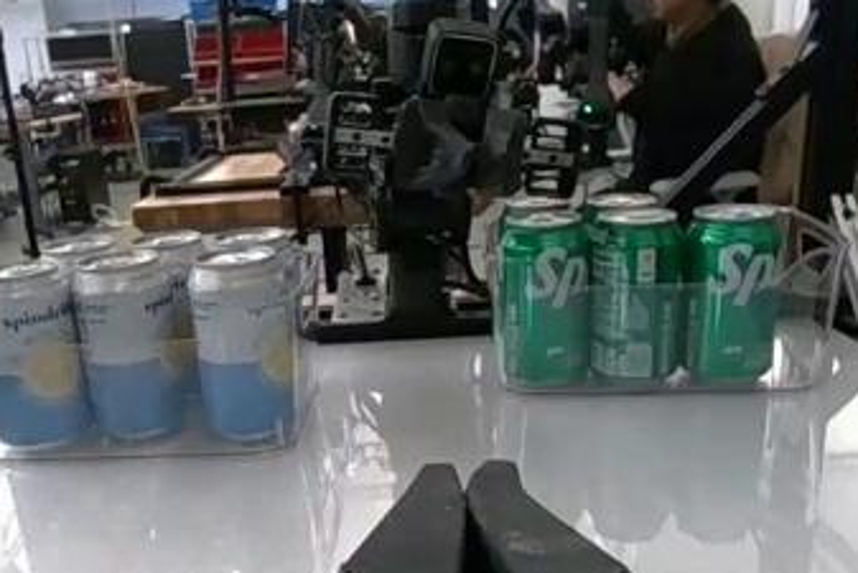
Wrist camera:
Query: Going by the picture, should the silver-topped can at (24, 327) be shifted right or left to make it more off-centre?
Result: Left.
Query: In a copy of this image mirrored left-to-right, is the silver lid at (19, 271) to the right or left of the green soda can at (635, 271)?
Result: Right.
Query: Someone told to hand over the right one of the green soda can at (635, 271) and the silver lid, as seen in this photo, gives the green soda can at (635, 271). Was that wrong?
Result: No.
